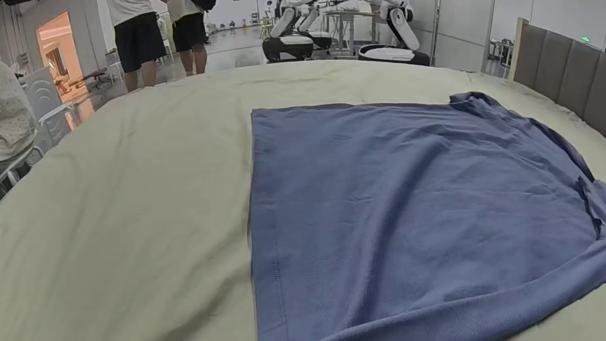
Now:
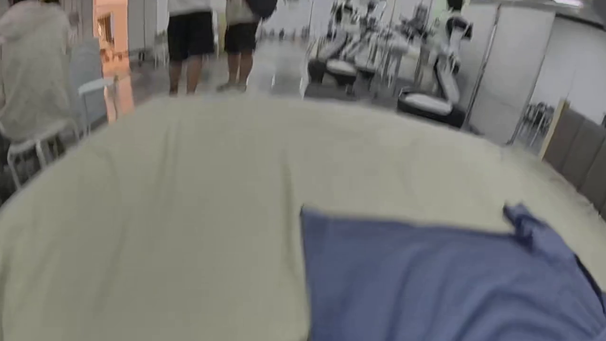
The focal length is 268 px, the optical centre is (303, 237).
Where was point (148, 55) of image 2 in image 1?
[103, 76]
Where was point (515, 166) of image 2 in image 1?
[487, 86]
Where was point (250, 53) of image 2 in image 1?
[203, 47]
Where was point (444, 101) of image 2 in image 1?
[405, 50]
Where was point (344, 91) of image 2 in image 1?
[302, 59]
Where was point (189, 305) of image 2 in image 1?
[147, 247]
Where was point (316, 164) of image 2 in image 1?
[275, 106]
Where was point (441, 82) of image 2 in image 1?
[398, 33]
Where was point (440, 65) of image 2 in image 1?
[393, 16]
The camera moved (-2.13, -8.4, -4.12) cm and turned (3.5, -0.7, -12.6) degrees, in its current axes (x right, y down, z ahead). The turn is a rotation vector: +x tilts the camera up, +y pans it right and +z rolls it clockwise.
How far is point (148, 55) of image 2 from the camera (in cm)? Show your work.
In image 1: (103, 76)
Lens distortion: too large to triangulate
Depth by eye ≈ 476.4 cm
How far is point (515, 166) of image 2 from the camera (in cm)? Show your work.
In image 1: (487, 86)
Lens distortion: too large to triangulate
Depth by eye ≈ 85.4 cm
